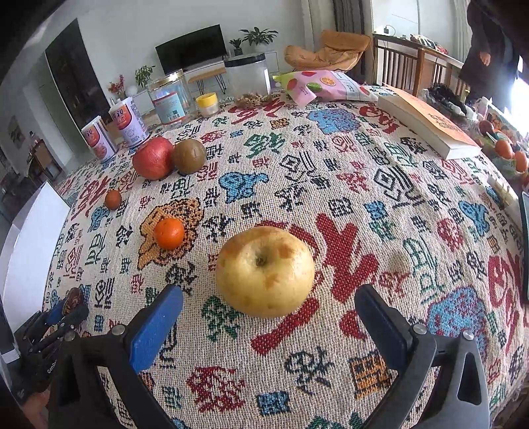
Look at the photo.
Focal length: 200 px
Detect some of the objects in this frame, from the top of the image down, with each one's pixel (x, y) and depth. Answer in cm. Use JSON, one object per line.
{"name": "clear plastic jar", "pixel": [248, 77], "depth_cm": 32.0}
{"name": "pink fruit snack bag", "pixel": [303, 87], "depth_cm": 31.1}
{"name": "clear plastic jar", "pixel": [170, 95], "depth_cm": 32.1}
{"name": "white box", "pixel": [142, 100], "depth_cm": 197.3}
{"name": "yellow lidded small jar", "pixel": [207, 105], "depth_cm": 36.1}
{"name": "white printed canister", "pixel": [125, 114], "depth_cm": 31.2}
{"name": "brown kiwi", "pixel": [189, 155], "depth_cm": 24.1}
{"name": "red pomegranate", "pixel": [153, 160], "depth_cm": 24.0}
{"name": "small orange tangerine", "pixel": [169, 233], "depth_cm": 18.2}
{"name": "yellow apple", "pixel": [263, 272], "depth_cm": 11.7}

